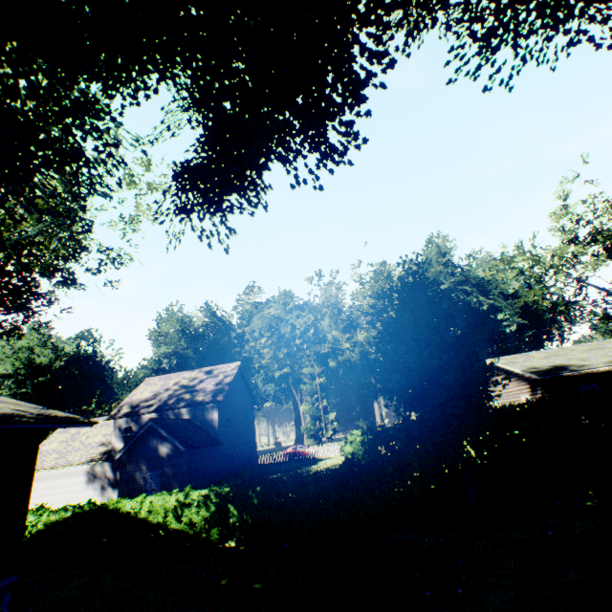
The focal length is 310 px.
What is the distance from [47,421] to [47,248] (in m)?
16.1

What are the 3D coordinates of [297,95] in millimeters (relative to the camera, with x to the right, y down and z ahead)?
(-245, -6368, 9242)

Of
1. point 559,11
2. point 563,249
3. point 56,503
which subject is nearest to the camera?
point 559,11

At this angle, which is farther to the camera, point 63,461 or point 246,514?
point 63,461

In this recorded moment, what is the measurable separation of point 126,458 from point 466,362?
23.7 m

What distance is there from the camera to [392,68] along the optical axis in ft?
30.7

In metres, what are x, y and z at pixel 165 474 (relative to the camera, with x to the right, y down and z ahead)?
(-9.74, 11.73, 21.27)

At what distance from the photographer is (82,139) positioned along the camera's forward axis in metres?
10.3

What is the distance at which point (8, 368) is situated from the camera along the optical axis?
58938 mm

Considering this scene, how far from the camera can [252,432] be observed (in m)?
34.8

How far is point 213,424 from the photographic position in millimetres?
26906

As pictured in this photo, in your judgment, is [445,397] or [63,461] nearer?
[445,397]

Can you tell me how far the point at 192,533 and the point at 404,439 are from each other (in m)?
8.42

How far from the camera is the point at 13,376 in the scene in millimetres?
59656

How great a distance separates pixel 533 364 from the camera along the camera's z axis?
21.3m

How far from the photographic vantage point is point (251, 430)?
3462cm

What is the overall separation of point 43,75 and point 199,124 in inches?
181

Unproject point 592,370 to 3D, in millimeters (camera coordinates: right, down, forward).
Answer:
(18148, 4090, 19391)

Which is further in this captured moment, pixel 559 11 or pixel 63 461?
pixel 63 461

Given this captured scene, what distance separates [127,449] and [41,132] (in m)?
21.3

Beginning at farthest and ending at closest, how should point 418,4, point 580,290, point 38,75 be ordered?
point 580,290 > point 418,4 > point 38,75

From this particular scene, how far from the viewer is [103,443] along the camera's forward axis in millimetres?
29578

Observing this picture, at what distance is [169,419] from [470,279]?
68.3m
